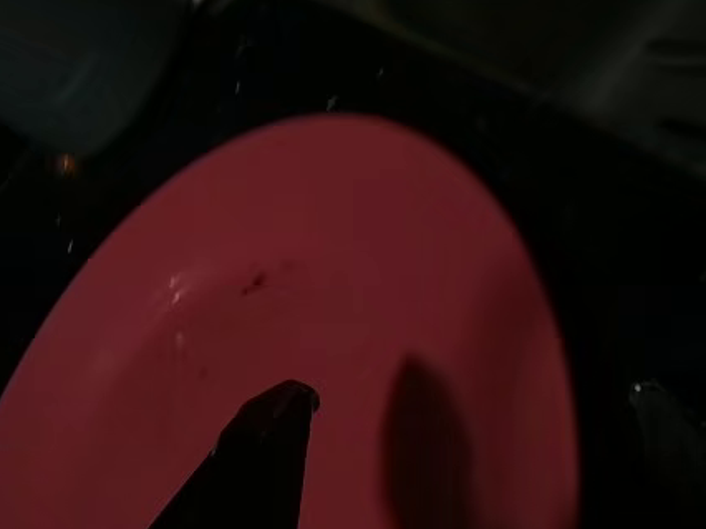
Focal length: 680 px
(1) Looking at this photo, what's the depth of the spot at pixel (633, 72)? Round it. Don't use digits.
Solution: Seventeen inches.
(2) closer one? the spot at pixel (431, 166) / the spot at pixel (88, 471)
Solution: The spot at pixel (431, 166).
(3) What's the distance to the spot at pixel (507, 237) from the camera position? Round it. Don't use digits.
Solution: Five inches.
(4) I want to know how far the spot at pixel (77, 163) is from the camera. Round it. Don't use digits.
Solution: Fourteen inches.
(5) Where along the depth axis is the spot at pixel (272, 261), counting from the camera? Round it. Don't use digits.
Solution: Seven inches.
(6) Please give distance of the spot at pixel (176, 284) from the spot at pixel (77, 163). Round it. Don't use digits.
Solution: Seven inches.
(7) So how far away from us is the spot at pixel (176, 284) in this picture? Round it. Don't use digits.
Solution: Nine inches.
